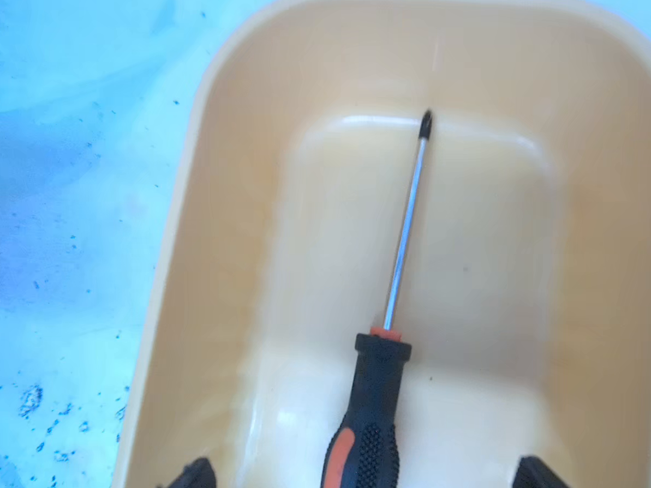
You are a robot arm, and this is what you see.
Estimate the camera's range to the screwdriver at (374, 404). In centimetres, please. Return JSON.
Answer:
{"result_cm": 15.4}
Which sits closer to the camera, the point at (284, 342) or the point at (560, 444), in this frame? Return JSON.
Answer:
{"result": "point at (560, 444)"}
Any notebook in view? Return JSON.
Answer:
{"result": false}
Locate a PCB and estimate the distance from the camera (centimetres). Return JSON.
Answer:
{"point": null, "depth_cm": null}
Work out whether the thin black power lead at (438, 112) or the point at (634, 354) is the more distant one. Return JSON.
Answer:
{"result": null}
